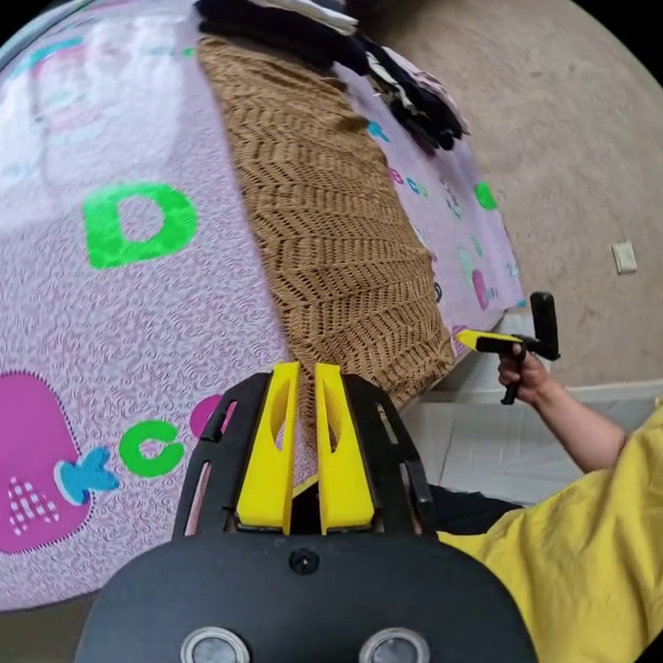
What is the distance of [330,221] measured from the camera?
11.70 inches

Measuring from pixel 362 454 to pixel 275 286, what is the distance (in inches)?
8.14

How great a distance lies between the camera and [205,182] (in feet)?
0.738

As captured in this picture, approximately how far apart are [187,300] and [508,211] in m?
1.259

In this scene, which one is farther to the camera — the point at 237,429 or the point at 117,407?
the point at 117,407

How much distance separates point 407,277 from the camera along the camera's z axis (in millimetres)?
393

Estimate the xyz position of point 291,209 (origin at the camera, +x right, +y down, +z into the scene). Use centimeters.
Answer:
(-4.2, -13.7, 26.4)

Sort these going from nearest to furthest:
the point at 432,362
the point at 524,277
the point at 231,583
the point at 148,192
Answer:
the point at 231,583 < the point at 148,192 < the point at 432,362 < the point at 524,277

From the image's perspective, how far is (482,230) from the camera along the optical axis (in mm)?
982

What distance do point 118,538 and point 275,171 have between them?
390mm

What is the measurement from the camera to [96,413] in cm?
12.7

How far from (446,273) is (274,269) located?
443 mm

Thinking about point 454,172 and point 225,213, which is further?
point 454,172

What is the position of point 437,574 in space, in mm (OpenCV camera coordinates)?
(25, 53, 36)

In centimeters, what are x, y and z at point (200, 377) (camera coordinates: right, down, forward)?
(-11.0, 3.6, 18.8)

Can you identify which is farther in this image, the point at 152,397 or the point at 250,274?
the point at 250,274

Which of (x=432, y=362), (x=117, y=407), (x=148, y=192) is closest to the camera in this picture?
(x=117, y=407)

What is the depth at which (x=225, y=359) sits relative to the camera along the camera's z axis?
0.206 metres

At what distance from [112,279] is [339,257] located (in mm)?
237

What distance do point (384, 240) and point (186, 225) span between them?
274 mm

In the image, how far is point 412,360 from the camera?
0.350m

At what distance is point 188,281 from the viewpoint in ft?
0.649

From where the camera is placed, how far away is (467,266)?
694mm
